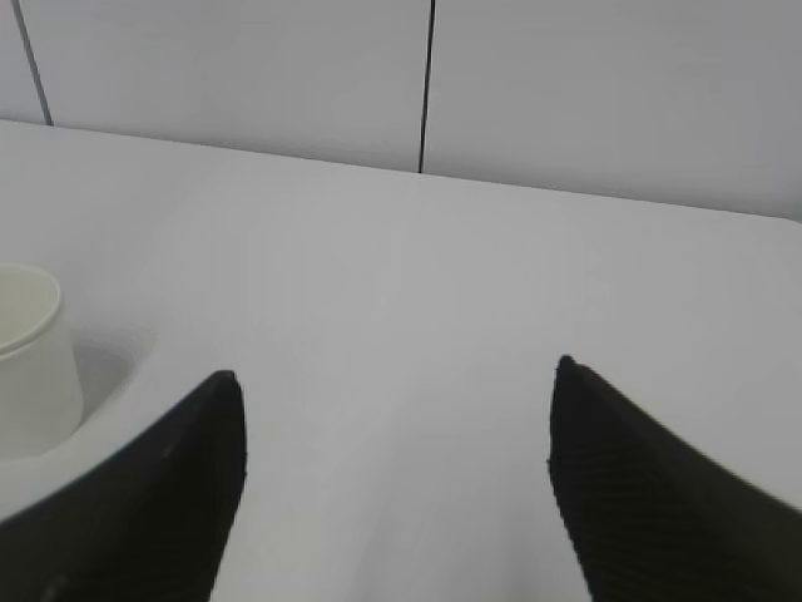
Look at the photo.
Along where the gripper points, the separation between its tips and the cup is 17.7 centimetres.
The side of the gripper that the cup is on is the left.
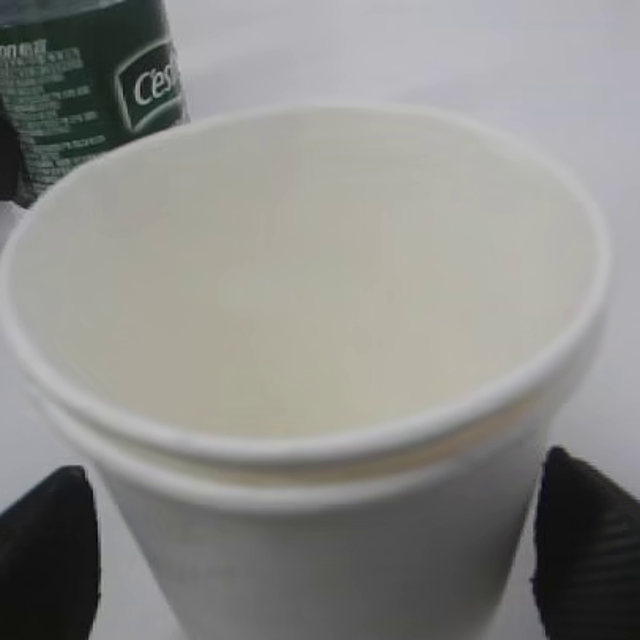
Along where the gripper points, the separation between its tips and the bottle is 15.4 centimetres.
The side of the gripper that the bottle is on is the left.
